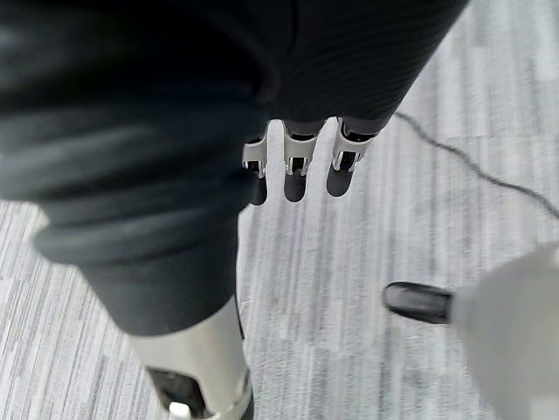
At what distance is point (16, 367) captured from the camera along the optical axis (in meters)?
0.80

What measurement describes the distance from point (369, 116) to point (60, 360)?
1.01 meters

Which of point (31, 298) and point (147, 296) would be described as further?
point (31, 298)

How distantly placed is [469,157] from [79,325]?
3.467 feet

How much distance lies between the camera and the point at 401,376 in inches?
19.36

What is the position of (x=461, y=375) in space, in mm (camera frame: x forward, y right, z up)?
(463, 334, -275)

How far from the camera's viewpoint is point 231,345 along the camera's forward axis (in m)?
0.09

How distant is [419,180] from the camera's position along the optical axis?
552mm

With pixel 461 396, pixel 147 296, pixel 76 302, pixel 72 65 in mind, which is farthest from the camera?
pixel 76 302

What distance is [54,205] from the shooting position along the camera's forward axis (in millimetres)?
51

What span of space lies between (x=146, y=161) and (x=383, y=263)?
55.6cm

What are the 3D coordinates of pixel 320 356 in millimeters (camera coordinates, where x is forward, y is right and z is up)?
(532, 96, -274)

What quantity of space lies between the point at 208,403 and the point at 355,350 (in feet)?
1.67

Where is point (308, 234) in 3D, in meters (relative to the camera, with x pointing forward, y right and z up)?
(0.587, 0.079, -0.032)

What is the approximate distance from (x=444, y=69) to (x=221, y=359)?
73.5 centimetres

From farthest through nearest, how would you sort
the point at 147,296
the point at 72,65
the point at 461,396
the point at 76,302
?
the point at 76,302 > the point at 461,396 > the point at 147,296 > the point at 72,65

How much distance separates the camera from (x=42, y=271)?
0.84 m

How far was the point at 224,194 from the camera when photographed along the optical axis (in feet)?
0.20

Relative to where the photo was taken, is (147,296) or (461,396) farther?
(461,396)

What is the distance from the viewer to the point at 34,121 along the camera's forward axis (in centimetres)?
4.1

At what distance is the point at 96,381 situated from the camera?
0.69m

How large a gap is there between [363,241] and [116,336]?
2.203 feet

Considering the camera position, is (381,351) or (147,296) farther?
(381,351)
